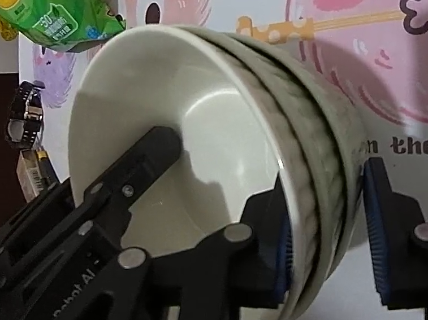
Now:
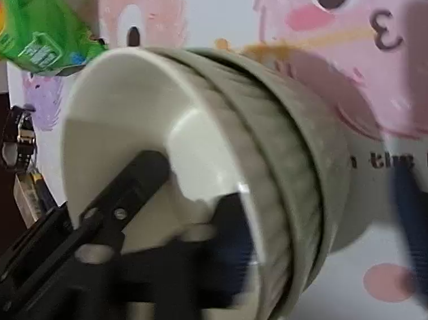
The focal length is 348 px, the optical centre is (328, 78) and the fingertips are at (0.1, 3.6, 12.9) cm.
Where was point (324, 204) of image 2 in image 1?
[347, 190]
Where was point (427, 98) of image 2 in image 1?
out of view
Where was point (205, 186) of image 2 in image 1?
[220, 167]
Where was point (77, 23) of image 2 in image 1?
out of view
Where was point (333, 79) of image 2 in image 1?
[359, 61]
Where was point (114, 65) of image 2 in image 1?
[136, 40]
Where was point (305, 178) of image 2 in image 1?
[331, 162]
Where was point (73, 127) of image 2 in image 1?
[85, 102]
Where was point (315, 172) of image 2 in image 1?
[339, 156]
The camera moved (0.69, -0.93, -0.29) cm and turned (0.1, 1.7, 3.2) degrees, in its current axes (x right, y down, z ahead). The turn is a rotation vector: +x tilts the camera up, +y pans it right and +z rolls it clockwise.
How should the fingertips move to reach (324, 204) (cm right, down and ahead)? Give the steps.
Same point in image 1: (347, 190)
Lens distortion: too large to triangulate
Depth ≈ 11.8 cm
Right of the camera ≈ -0.1 cm
Down from the camera ≈ 4.5 cm
From the fingertips = (right, down, depth) - fingertips = (-0.1, 4.5, 11.8) - (0.1, 3.6, 12.9) = (-0.2, 0.9, -1.1) cm
Between the fingers? yes
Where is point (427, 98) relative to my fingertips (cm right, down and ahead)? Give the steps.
Same point in image 1: out of view, so can't triangulate
Depth ≈ 15.2 cm
Right of the camera = (x - centre x) · depth / focal length = (427 - 328) · 15.2 / 348 = 4.3 cm
Down from the camera = (y - centre y) · depth / focal length = (98 - 78) · 15.2 / 348 = 0.9 cm
From the fingertips = (right, down, depth) - fingertips = (4.3, 0.9, 15.2) - (0.1, 3.6, 12.9) = (4.2, -2.7, 2.3) cm
Between the fingers? no
